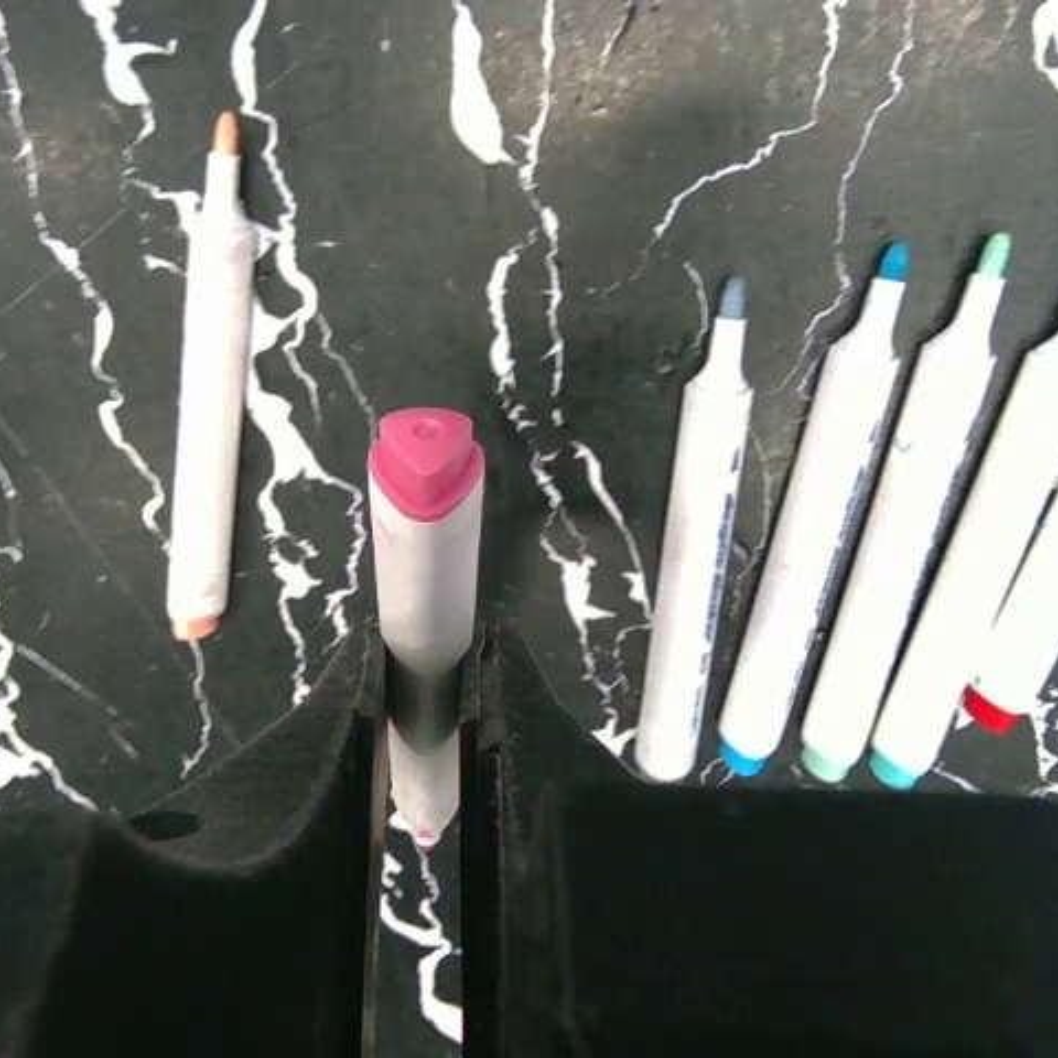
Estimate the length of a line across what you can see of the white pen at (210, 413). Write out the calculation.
Real size ≈ 11.1 cm
Endpoints: (195, 638), (232, 115)
Size in the image = √((232 − 195)² + (638 − 115)²) = 524 px
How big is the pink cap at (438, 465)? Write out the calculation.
Real size ≈ 1.3 cm
Endpoints: (369, 465), (483, 465)
Size in the image = 483 − 369 = 114 px
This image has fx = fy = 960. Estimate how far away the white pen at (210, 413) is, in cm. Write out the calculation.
Distance from the camera = focal length × real size / size in the image = 960 × 11.1 / 524 = 20.3 cm
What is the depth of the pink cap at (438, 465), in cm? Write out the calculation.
Distance from the camera = focal length × real size / size in the image = 960 × 1.3 / 114 = 10.9 cm
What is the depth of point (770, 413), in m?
0.19
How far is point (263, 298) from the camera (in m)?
0.20
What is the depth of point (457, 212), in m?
0.18
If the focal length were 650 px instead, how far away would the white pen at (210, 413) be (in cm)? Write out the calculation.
Distance from the camera = focal length × real size / size in the image = 650 × 11.1 / 524 = 13.8 cm
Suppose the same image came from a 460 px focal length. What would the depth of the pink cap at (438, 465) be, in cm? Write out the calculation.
Distance from the camera = focal length × real size / size in the image = 460 × 1.3 / 114 = 5.2 cm
